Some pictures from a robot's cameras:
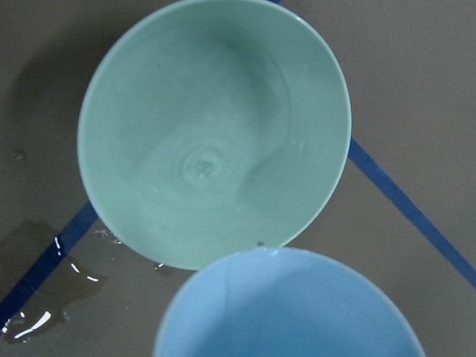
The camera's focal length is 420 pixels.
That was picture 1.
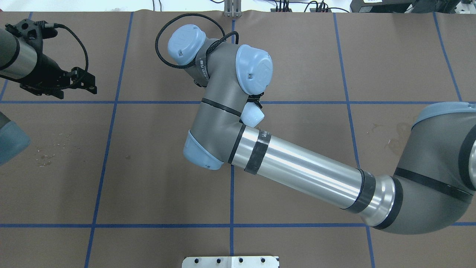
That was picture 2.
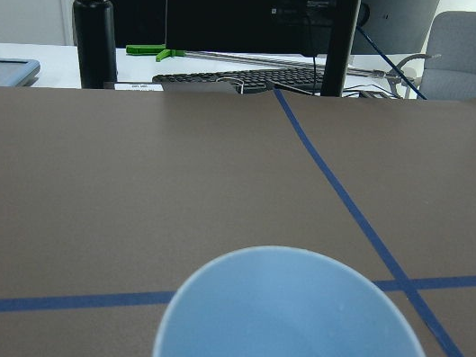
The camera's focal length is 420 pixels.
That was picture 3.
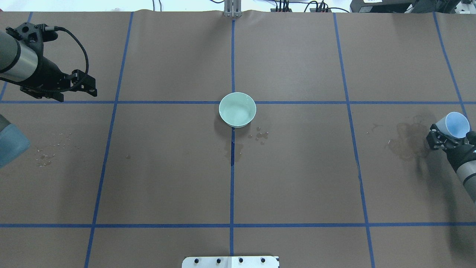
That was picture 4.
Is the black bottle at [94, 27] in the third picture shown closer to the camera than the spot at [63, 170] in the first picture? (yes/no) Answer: no
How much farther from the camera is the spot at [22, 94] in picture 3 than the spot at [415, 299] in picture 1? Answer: 22.1 centimeters
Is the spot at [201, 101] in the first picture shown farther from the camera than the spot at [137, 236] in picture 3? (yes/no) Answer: no
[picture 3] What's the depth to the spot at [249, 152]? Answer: 44.6 centimeters
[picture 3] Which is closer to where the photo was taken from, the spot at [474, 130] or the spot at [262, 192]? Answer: the spot at [262, 192]
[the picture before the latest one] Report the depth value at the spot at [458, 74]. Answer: 174.9 centimeters
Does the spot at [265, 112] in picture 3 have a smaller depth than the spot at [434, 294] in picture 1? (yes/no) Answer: no
